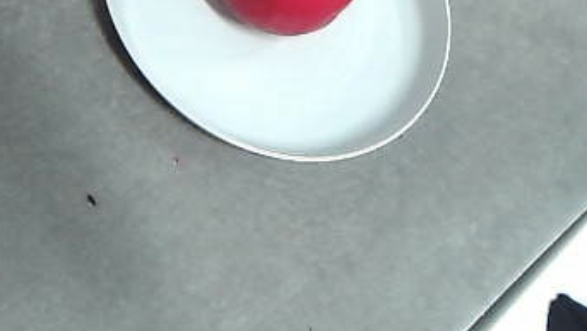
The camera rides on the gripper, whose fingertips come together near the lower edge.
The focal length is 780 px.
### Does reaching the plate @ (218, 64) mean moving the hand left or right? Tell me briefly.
That's left.

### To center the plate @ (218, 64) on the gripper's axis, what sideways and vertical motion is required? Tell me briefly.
Shift 23 millimeters left and 30 millimeters down.

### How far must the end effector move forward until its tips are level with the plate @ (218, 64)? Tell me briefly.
Around 261 millimeters to go.

